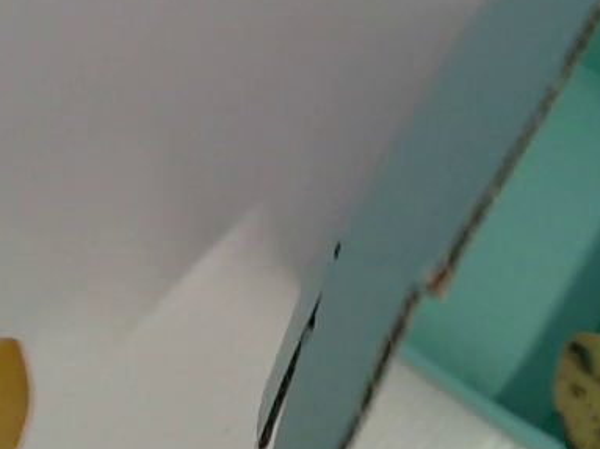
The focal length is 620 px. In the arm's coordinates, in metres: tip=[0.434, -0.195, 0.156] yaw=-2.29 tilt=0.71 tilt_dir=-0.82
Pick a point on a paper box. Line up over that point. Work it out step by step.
Paper box: pixel (567, 186)
Spot straight below the gripper: (263, 325)
Offset right in the picture ≈ 0.123 m
Offset up in the picture ≈ 0.053 m
Picture right, in the arm's axes = (cos(yaw), sin(yaw)) = (cos(-2.29), sin(-2.29)) = (-0.659, -0.752)
Picture up, in the arm's axes = (-sin(yaw), cos(yaw)) = (0.752, -0.659)
Move = offset right × picture right + offset up × picture up = 0.123 × (-0.659, -0.752) + 0.053 × (0.752, -0.659) = (-0.041, -0.127) m
New position = tip + move = (0.434, -0.195) + (-0.041, -0.127) = (0.393, -0.322) m
Length of the move = √((-0.041)² + (-0.127)²) = 0.133 m
Already lined up (within 0.02 m)? 0.133 ≥ 0.02, so no
